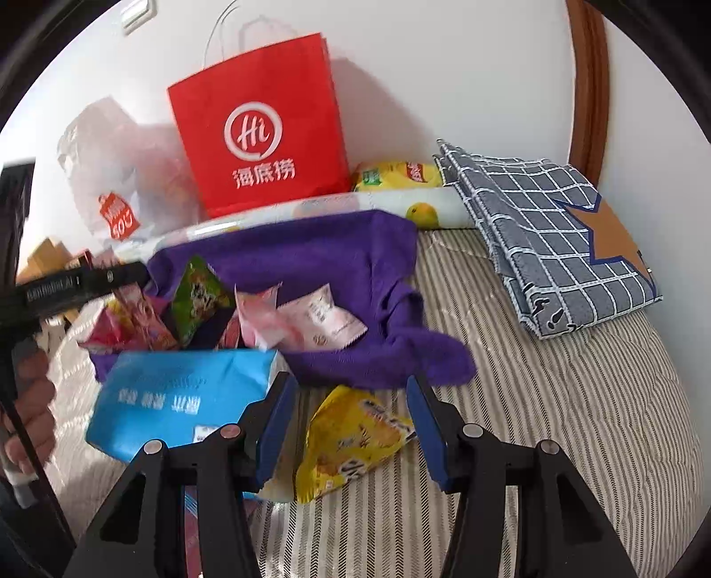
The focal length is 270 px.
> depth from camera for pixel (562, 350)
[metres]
I'd estimate 0.186 m.
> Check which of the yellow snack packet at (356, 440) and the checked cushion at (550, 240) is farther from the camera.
That would be the checked cushion.
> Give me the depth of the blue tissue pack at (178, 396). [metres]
Approximately 0.131 m.
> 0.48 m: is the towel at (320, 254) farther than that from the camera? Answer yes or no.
no
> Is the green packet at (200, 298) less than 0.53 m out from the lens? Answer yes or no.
yes
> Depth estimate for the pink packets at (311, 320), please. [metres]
Its depth is about 0.218 m.
